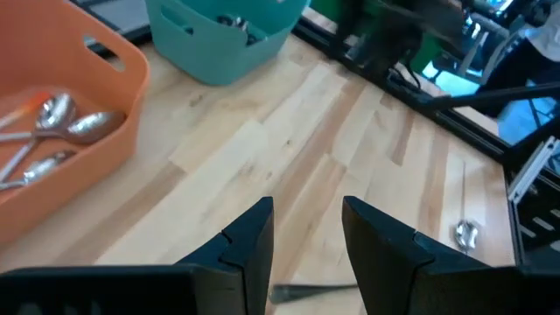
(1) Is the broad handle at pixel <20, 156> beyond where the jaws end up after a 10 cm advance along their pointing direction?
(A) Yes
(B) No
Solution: A
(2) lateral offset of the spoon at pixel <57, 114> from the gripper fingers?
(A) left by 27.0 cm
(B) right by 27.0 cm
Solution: A
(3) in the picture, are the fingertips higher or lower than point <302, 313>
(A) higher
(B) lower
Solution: A
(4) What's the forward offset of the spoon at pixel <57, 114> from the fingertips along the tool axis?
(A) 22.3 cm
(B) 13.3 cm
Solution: A
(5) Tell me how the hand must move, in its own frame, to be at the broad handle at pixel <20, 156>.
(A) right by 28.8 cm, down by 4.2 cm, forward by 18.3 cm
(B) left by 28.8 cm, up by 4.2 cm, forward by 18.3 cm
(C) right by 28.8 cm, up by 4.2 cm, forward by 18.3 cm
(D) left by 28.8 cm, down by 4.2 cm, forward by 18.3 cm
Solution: D
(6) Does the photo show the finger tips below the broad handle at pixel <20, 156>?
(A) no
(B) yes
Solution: B
